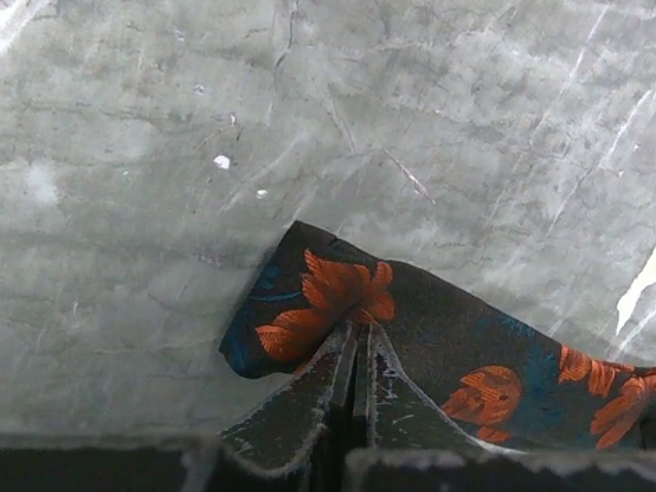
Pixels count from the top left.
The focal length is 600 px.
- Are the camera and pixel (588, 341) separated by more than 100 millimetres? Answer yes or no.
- yes
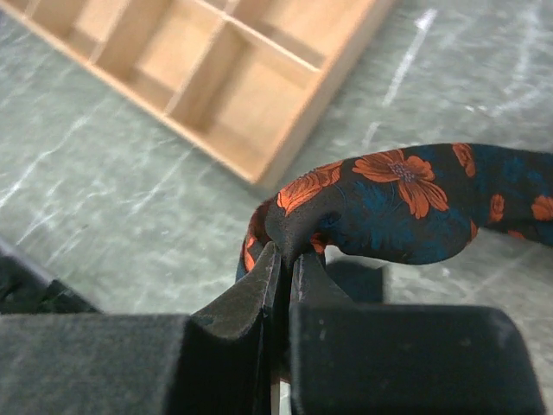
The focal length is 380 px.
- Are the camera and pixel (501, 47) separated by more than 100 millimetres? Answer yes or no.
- yes
